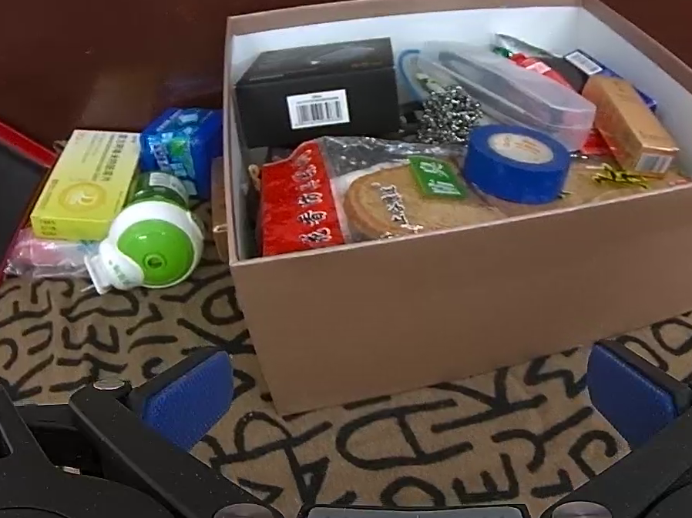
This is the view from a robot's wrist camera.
Operator: If this photo were printed on thin paper and held up to a light, would the red packet at <304, 202> look to the left or right of the blue tape roll when seen from the back?
Robot: right
Operator: If the camera had to dodge the yellow carton at <85, 182>, which way should it dodge, left or right?
Robot: right
Operator: If this image were projected onto a thin screen and watched from in front of the screen, would the blue packet at <181, 144> appear to the left or right of the blue tape roll?
Robot: left
Operator: If you stood where the camera is, facing the same way, which way, right or left, would you turn your head to look straight at the orange carton at <628, 125>?
Robot: right
